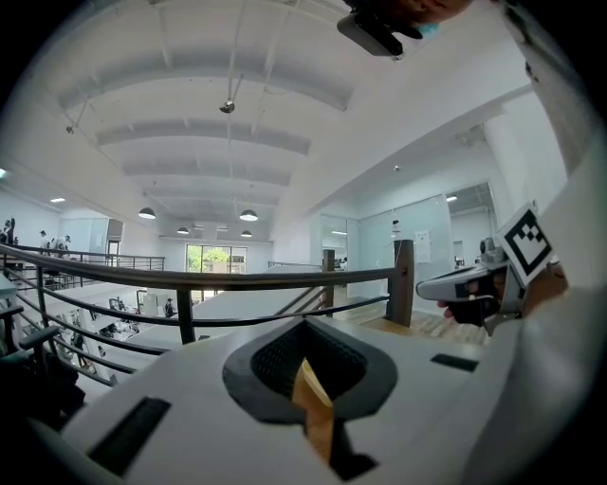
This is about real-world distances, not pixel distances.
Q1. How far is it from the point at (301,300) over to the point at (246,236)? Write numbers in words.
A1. Four hundred forty-one centimetres.

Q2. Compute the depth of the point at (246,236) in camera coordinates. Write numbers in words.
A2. Five hundred eighty-three centimetres.

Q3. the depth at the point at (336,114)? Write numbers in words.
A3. Two hundred twelve centimetres.

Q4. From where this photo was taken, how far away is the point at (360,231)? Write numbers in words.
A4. Four hundred thirty-five centimetres.

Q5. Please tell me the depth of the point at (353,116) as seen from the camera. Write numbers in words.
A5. One hundred seventy-six centimetres.

